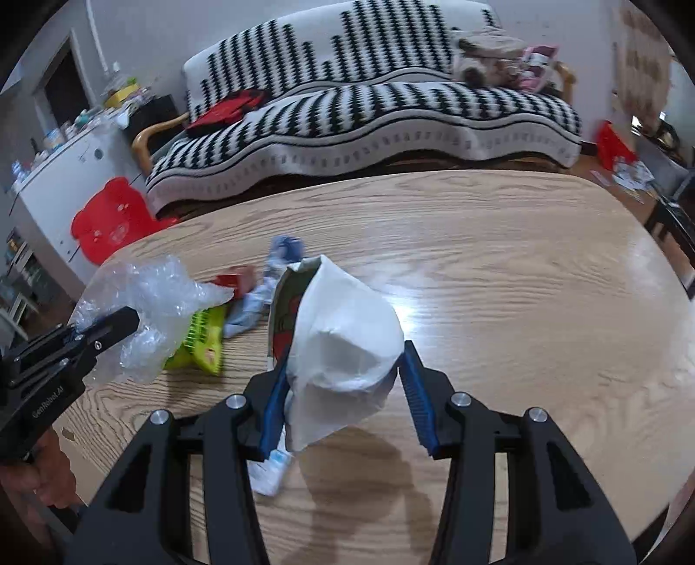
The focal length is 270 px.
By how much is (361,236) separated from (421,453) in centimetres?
23.4

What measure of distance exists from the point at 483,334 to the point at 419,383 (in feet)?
0.499

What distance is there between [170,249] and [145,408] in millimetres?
287

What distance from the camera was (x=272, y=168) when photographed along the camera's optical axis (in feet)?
2.399

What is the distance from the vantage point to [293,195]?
0.398 meters

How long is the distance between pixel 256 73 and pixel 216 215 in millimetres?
1005

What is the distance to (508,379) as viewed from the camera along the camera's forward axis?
0.567 ft

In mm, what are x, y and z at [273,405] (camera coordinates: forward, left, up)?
(74, 23, -37)

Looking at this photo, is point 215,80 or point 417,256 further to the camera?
point 215,80

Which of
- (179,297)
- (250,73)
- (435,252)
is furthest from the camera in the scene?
(250,73)

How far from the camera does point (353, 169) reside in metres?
0.735

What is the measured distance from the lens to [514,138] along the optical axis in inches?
23.89

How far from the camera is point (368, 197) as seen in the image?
35.5 cm

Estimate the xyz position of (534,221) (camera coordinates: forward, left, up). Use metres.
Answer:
(0.272, -0.236, 0.080)

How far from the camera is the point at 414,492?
0.451 ft

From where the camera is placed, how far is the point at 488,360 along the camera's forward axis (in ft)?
0.614

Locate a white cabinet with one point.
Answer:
[70,174]

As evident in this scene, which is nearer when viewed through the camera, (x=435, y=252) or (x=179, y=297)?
(x=179, y=297)
